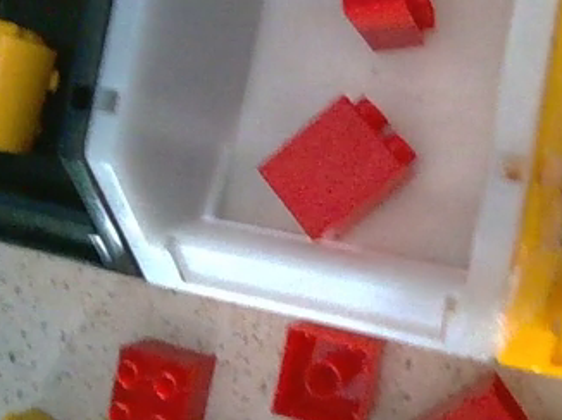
[request] I need the actual distance from the white bin at pixel (305, 269) to the surface at (342, 150), not the on-screen one. Tell me briefly.
[reply] The distance is about 1.6 inches.
[request] Work out how far the white bin at pixel (305, 269) is from the camera's viewpoint. Tell me briefly.
[reply] Roughly 8.3 inches from the viewpoint.
[request] How far is the surface at (100, 284) to the surface at (107, 360)? Tell me briefly.
[reply] Somewhere around 1.2 inches.
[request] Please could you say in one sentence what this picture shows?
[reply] It shows a close, slightly blurry view of red toy bricks in and around a white bin, with black and yellow items at either side.
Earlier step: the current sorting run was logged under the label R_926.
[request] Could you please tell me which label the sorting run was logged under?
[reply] The label is R_926.
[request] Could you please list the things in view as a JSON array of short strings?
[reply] ["white bin", "red toy bricks", "black container", "yellow object in the black container", "yellow object at the right edge", "speckled surface"]
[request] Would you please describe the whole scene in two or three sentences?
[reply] A white bin holding red toy bricks sits on a light speckled surface, with more red bricks lying in front of it. To its left is a black container with a yellow object in it, and something yellow runs along the right edge of the view.
[request] Estimate depth: the surface at (342, 150). Tell me briefly.
[reply] 8.5 inches from the camera.
